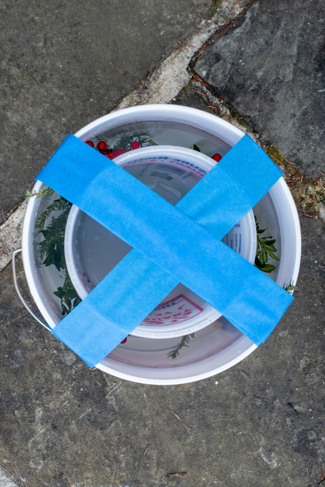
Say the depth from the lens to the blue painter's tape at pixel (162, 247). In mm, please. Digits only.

298

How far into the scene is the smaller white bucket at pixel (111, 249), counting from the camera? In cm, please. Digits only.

37.7

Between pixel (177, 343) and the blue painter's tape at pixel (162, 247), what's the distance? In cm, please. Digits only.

14.2

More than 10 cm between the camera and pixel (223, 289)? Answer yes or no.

Yes.

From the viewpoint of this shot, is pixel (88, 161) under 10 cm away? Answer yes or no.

No.

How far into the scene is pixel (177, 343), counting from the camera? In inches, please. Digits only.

15.6

